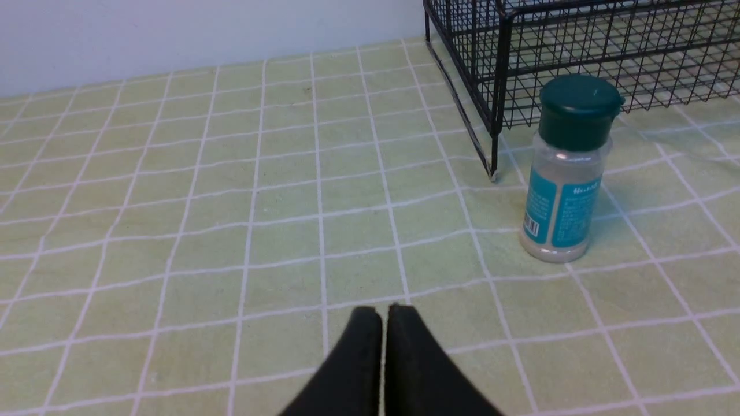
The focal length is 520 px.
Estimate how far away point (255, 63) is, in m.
0.54
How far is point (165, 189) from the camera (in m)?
0.40
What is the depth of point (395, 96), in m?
0.47
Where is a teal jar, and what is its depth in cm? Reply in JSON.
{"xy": [581, 100], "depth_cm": 24.8}
